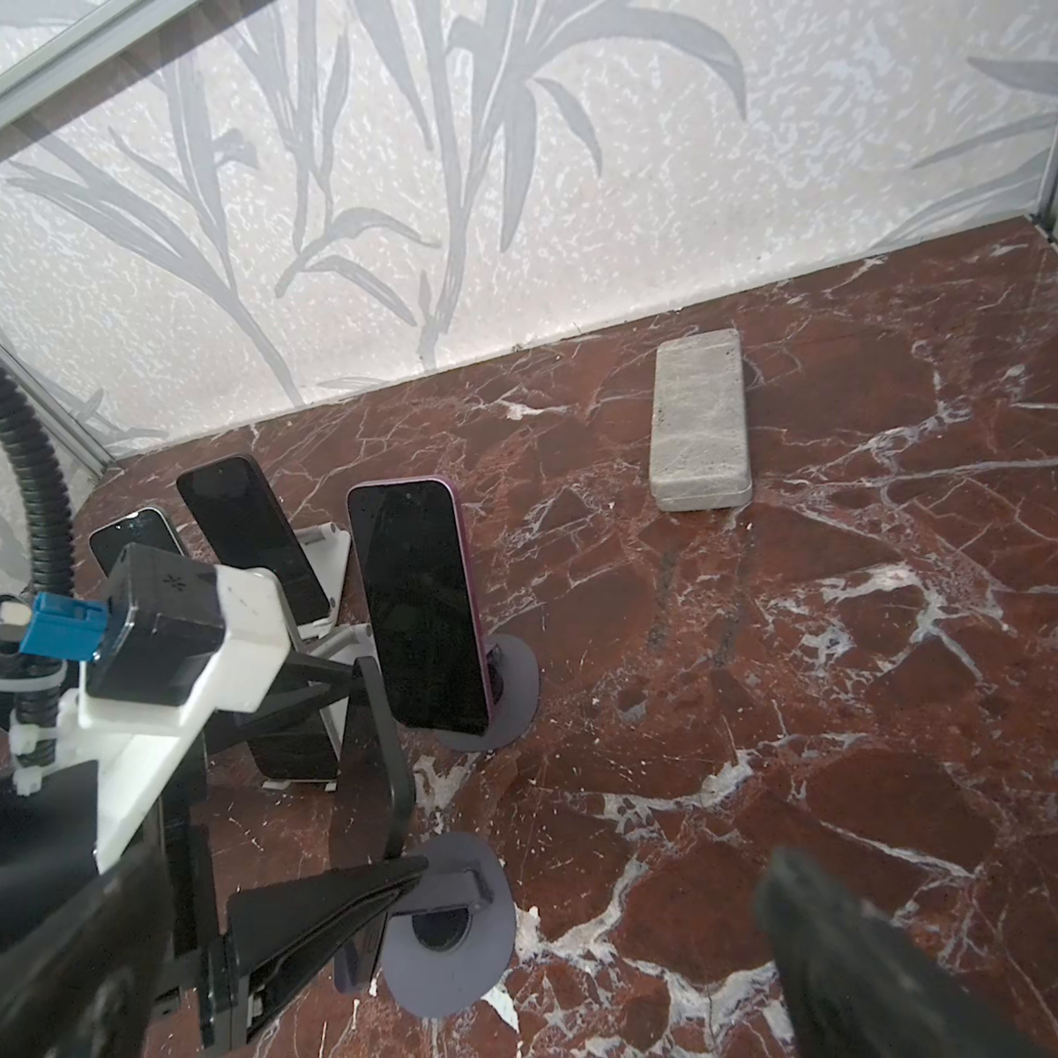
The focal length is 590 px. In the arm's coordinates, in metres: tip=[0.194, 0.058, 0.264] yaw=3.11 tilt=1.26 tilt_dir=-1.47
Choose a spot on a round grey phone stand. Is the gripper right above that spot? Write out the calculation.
Round grey phone stand: pixel (510, 659)
Spot straight below the gripper: (686, 1056)
Error right in the picture ≈ -0.069 m
Error up in the picture ≈ 0.207 m
Picture right, in the arm's axes = (cos(yaw), sin(yaw)) = (cos(3.11), sin(3.11)) = (-1.000, 0.032)
Picture up, in the arm's axes = (-sin(yaw), cos(yaw)) = (-0.032, -1.000)
Move = error right · picture right + error up · picture up = -0.069 · (-1.000, 0.032) + 0.207 · (-0.032, -1.000) = (0.062, -0.209) m
New position = tip + move = (0.194, 0.058) + (0.062, -0.209) = (0.256, -0.151) m
Length of the move = √(0.062² + (-0.209)²) = 0.218 m
Lined up (within 0.02 m)? 0.218 ≥ 0.02, so no
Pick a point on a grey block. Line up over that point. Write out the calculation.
Grey block: pixel (699, 438)
Spot straight below the gripper: (686, 1056)
Error right in the picture ≈ 0.097 m
Error up in the picture ≈ 0.323 m
Picture right, in the arm's axes = (cos(yaw), sin(yaw)) = (cos(3.11), sin(3.11)) = (-1.000, 0.032)
Picture up, in the arm's axes = (-sin(yaw), cos(yaw)) = (-0.032, -1.000)
Move = error right · picture right + error up · picture up = 0.097 · (-1.000, 0.032) + 0.323 · (-0.032, -1.000) = (-0.107, -0.320) m
New position = tip + move = (0.194, 0.058) + (-0.107, -0.320) = (0.087, -0.262) m
Length of the move = √((-0.107)² + (-0.320)²) = 0.337 m
Lined up before the move (within 0.02 m)? 0.337 ≥ 0.02, so no
